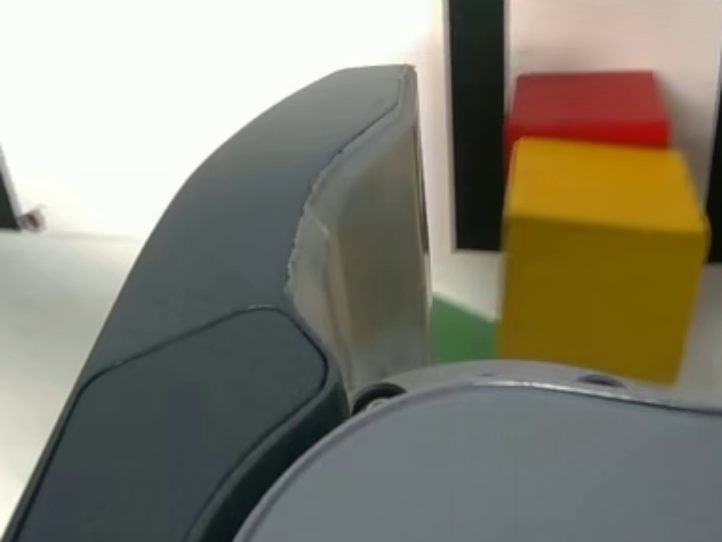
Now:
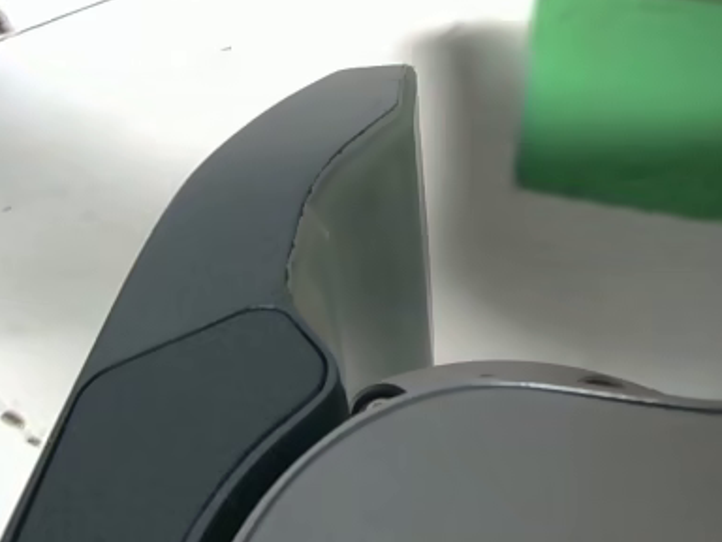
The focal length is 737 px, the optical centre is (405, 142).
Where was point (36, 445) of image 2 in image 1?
out of view
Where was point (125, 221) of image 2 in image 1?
[68, 363]
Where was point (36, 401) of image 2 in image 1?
out of view
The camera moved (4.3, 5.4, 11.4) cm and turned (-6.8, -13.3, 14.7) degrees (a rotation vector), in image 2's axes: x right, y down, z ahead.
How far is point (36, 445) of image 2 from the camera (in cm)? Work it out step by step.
In image 1: out of view, so can't triangulate
Estimated depth ≈ 34.1 cm
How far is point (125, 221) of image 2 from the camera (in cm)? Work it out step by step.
In image 1: (68, 363)
Lens distortion: small
Without the rotation = (68, 363) rotated by (6.8, 13.3, -14.7) degrees = (312, 310)
Shift in x = 312 - 125 = 187 px
Pixels from centre = 312 - 405 = -93 px
Depth = (focal length × move right - pixels from centre × move ahead) / shift = (737 × 4.3 - (-93) × 11.4) / 187 = (3169.1 - (-1060.2)) / 187 = 4229.3 / 187 = 22.6 cm
